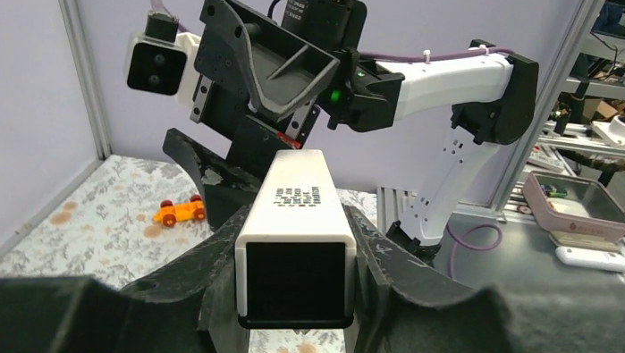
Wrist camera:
Input: distance camera the orange toy car at (x=181, y=210)
Use cm. Roughly is fine.
Output: 83 cm
Input: distance camera the surface at (x=276, y=225)
Use cm. Roughly is fine.
Output: 10 cm
Input: distance camera the remote at (x=301, y=206)
Use cm. Roughly is fine.
Output: 11 cm
Input: distance camera the surface at (x=440, y=282)
Use cm. Roughly is fine.
Output: 8 cm
Input: distance camera the surface at (x=600, y=240)
Use cm. Roughly is fine.
Output: 89 cm
Input: distance camera the surface at (x=123, y=322)
Use cm. Roughly is fine.
Output: 4 cm
Input: If I'm looking through this camera, how far away is the surface at (x=417, y=0) (cm)? Roughly is fine.
Output: 74 cm
